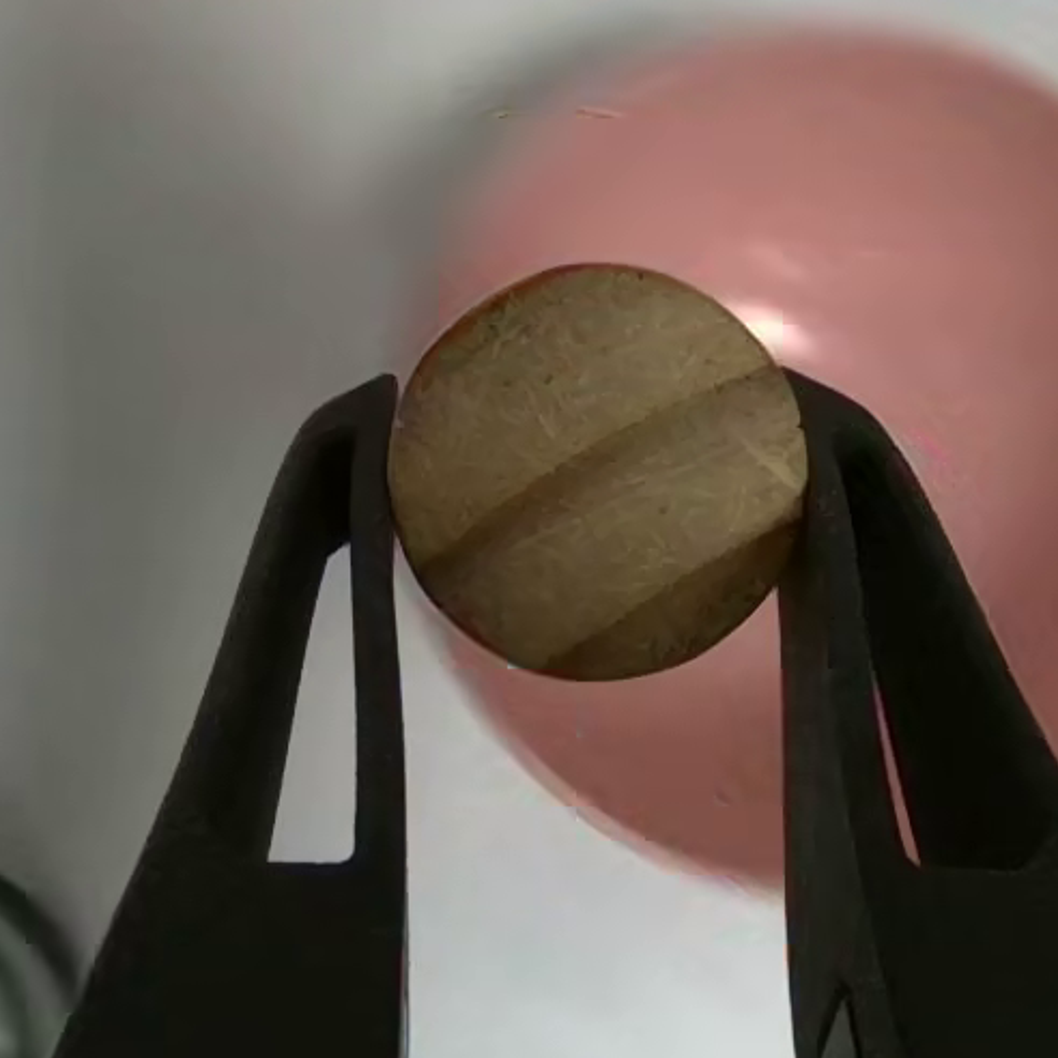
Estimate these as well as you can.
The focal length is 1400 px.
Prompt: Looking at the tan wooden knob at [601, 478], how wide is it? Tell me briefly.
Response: Something like 31 millimeters.

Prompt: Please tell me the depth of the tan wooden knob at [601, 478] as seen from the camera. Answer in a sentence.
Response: The tan wooden knob at [601, 478] sits about 105 millimeters away.

